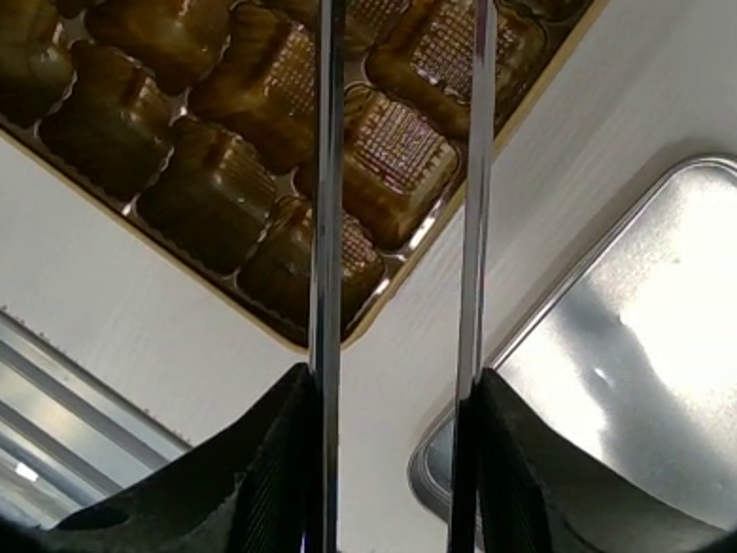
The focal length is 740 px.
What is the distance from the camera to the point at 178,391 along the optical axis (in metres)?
0.338

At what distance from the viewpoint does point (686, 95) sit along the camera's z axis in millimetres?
250

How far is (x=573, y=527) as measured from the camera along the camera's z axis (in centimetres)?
7.0

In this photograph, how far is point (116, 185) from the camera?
0.260 m

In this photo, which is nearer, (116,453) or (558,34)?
(558,34)

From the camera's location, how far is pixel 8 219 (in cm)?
33.6

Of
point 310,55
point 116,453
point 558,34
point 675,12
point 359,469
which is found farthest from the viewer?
point 116,453

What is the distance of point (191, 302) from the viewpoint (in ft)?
1.063

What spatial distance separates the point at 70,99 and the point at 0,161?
8.9 centimetres

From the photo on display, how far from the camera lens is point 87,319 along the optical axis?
1.116 feet

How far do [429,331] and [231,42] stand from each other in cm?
13.1

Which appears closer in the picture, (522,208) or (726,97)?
(726,97)

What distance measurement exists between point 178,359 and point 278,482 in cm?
25.0

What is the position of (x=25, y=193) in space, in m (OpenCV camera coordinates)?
(-0.149, -0.036, 0.330)

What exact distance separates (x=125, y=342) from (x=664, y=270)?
0.231 metres

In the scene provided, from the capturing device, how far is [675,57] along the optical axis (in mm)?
248

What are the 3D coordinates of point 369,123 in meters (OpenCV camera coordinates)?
(0.001, -0.054, 0.262)

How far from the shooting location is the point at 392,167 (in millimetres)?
264

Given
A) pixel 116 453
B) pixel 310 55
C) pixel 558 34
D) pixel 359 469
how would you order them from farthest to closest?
pixel 116 453
pixel 359 469
pixel 310 55
pixel 558 34

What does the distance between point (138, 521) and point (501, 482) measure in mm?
46

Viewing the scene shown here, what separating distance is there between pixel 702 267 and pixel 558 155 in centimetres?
6.6

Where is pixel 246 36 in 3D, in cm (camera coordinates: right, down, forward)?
(-4.1, -8.2, 25.6)

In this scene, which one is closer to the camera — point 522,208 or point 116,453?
point 522,208
